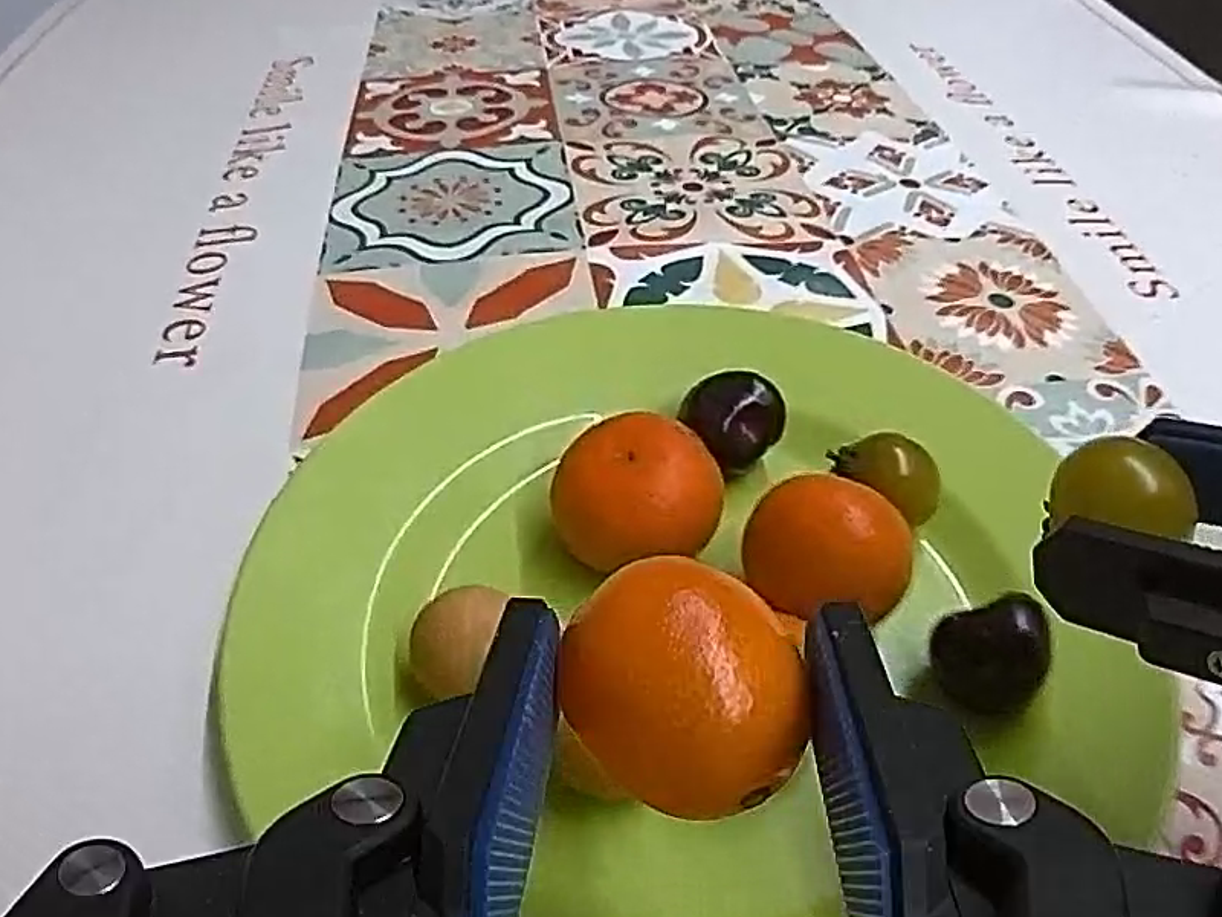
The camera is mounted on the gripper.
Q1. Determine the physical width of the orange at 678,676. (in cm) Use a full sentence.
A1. The span of the orange at 678,676 from edge to edge is 3.3 cm.

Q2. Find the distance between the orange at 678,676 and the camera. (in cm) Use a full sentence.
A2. Relative to the camera, the orange at 678,676 sits at a depth of 10.4 cm.

